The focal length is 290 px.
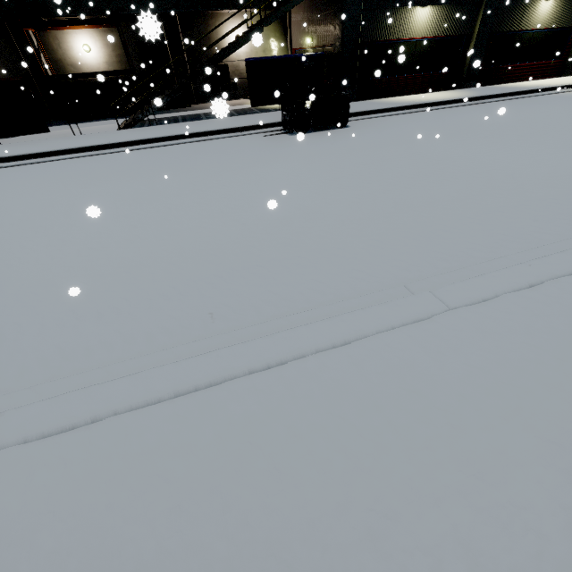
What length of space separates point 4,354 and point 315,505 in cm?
371

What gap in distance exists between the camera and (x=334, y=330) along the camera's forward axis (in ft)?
9.26

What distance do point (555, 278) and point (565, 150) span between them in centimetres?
721

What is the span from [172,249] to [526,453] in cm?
488

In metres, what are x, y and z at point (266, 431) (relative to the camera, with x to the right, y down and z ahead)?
(-0.14, 1.08, 2.13)

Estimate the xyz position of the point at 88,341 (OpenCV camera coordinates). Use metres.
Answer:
(-2.29, 0.65, 3.32)

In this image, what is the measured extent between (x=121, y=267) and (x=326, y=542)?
4400 mm

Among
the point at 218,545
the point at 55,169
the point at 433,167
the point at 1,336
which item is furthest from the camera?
the point at 55,169

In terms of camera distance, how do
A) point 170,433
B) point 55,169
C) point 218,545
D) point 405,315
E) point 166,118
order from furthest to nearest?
point 166,118 → point 55,169 → point 405,315 → point 170,433 → point 218,545

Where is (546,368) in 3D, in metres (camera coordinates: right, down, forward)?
(2.19, 0.69, 2.40)

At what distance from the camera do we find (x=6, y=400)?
8.85ft

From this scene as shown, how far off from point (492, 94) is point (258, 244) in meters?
17.0

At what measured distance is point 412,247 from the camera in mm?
4434

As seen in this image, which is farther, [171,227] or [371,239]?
[171,227]

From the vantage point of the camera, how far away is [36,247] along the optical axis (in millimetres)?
5215

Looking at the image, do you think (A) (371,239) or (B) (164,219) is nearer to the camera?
(A) (371,239)

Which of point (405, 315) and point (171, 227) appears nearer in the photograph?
point (405, 315)

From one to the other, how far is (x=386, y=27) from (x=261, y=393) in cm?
1891

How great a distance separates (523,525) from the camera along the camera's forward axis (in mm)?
1637

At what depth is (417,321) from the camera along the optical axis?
290cm

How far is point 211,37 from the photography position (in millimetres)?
18406

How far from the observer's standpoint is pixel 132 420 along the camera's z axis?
2268 mm

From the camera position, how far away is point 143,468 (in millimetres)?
1990
